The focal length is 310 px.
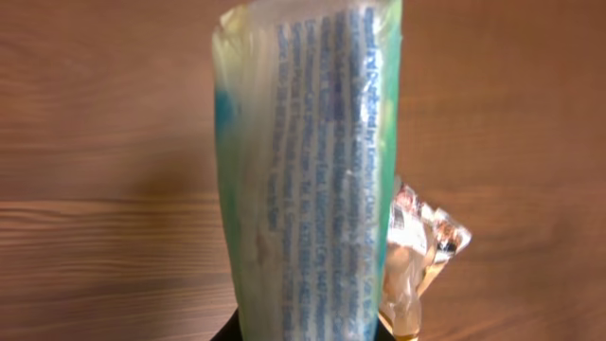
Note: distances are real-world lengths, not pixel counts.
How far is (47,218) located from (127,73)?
0.134 metres

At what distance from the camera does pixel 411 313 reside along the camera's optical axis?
0.266 metres

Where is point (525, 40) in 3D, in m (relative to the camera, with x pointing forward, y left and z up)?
(0.404, -0.293, 0.175)

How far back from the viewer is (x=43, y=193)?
242 millimetres

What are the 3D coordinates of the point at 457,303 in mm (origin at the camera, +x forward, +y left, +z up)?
(362, -181, -157)

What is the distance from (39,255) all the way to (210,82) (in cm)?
19.7

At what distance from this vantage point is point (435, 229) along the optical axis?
12.37 inches

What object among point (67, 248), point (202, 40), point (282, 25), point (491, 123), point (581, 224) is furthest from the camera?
point (581, 224)

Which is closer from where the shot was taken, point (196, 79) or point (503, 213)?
point (196, 79)

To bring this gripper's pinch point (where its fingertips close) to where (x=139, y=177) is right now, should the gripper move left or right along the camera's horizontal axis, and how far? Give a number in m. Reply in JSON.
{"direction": "left", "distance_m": 0.141}

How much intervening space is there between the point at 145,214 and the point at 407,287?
0.779 ft

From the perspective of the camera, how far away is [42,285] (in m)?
0.240

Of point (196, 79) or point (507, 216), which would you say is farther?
point (507, 216)

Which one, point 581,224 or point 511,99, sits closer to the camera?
point 511,99

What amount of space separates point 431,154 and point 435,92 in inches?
2.90

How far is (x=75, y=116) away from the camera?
0.250 m

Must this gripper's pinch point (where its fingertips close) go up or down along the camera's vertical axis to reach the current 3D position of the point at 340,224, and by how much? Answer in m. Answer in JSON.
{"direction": "up", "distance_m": 0.025}

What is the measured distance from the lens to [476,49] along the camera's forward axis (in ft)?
1.242

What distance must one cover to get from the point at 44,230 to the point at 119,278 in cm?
6.8

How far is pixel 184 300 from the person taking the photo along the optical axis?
0.272 meters

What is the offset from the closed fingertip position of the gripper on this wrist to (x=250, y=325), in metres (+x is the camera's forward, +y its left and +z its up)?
(-0.036, 0.009, 0.004)

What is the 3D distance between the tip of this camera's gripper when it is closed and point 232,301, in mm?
218

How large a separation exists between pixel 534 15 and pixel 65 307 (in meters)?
0.619

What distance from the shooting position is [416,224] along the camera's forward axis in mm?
287

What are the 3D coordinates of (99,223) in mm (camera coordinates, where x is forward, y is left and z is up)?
(253, 170, -43)

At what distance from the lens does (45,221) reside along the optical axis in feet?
0.794

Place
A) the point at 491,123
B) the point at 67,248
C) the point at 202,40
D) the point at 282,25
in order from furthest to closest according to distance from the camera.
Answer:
the point at 491,123 → the point at 202,40 → the point at 67,248 → the point at 282,25
